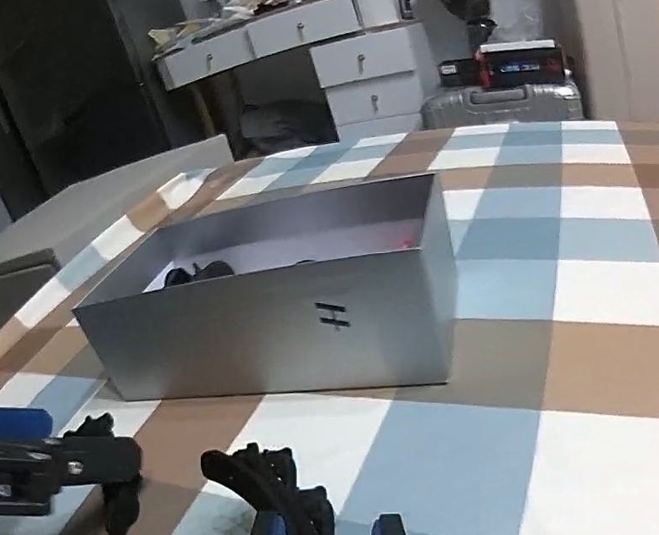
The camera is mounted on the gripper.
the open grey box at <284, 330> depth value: 22.1 centimetres.
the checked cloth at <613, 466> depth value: 15.1 centimetres.
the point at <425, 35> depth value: 189.8 centimetres.
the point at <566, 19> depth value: 154.8 centimetres.
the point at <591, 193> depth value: 35.8 centimetres.
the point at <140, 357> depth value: 25.1 centimetres.
